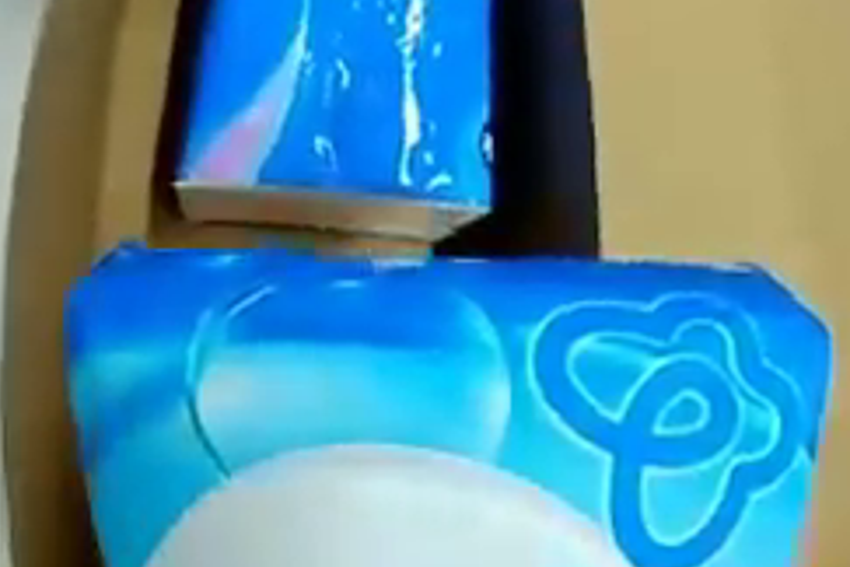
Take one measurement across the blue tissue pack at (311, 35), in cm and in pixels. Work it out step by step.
Physical size ≈ 9.3 cm
Endpoints: (204, 26), (490, 52)
Size in pixels = sqrt((490 - 204)^2 + (52 - 26)^2) = 287 px
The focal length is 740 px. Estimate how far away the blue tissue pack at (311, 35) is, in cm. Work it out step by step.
Depth = focal length * physical size / size in pixels = 740 * 9.3 / 287 = 24.0 cm
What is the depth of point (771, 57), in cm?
22.6
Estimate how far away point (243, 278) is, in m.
0.078
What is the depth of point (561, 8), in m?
0.222
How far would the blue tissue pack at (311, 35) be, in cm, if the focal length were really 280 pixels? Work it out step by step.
Depth = focal length * physical size / size in pixels = 280 * 9.3 / 287 = 9.1 cm
